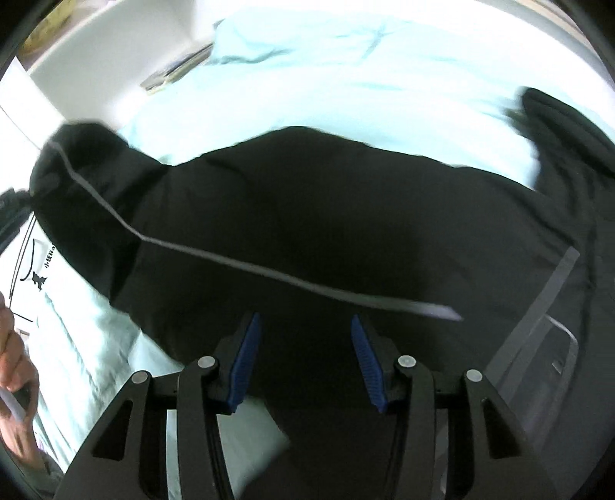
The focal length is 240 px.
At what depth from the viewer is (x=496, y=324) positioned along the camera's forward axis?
0.466ft

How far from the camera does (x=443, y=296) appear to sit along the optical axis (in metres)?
0.17

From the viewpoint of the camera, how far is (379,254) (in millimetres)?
193

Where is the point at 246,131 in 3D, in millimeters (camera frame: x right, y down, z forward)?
(-79, -168, 282)

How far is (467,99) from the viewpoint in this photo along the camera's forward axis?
23.0cm

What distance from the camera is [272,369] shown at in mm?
178

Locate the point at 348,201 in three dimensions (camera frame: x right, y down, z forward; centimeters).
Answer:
(4.0, -5.2, 21.7)

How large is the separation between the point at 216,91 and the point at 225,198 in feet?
0.98

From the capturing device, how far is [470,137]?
8.11 inches

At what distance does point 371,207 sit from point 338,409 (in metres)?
0.18

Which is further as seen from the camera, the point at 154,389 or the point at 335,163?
the point at 335,163

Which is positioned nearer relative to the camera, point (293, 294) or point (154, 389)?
point (154, 389)

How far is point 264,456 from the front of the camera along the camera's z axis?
0.460ft

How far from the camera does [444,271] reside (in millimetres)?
173

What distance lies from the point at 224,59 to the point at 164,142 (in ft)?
0.95

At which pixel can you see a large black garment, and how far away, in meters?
(308, 200), 0.225 meters

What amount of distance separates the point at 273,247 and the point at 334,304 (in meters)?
0.08

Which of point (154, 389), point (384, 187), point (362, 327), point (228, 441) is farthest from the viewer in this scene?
point (384, 187)

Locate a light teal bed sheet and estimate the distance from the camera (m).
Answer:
(346, 77), 0.291 m
